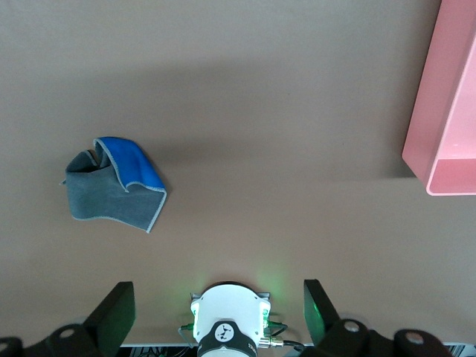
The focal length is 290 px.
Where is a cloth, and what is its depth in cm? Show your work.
Position in the image: (120, 187)
Edge pixels: (66, 172), (165, 191)
Apparent span = √((165 − 66)² + (191 − 172)²) = 101 px
True span ≈ 16.2 cm
Depth = focal length × true span / apparent span = 290 × 16.2 / 101 = 46.5 cm
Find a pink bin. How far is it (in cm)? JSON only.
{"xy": [440, 144], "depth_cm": 37.8}
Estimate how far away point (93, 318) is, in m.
0.114
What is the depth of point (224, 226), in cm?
58.0
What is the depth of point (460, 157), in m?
0.488
